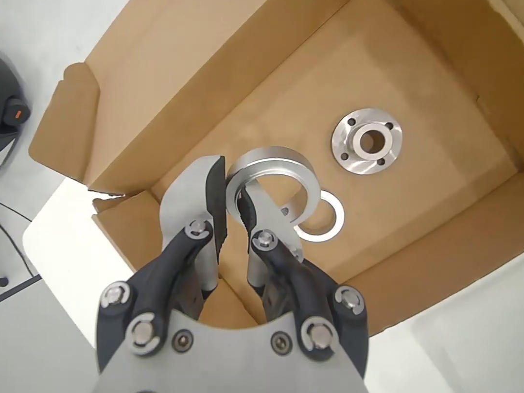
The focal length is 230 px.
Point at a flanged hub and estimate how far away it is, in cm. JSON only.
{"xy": [348, 144], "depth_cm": 19.3}
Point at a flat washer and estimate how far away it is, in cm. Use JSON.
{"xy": [339, 215], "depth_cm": 20.7}
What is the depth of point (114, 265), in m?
0.309
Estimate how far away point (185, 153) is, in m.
0.249
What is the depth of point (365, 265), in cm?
21.7
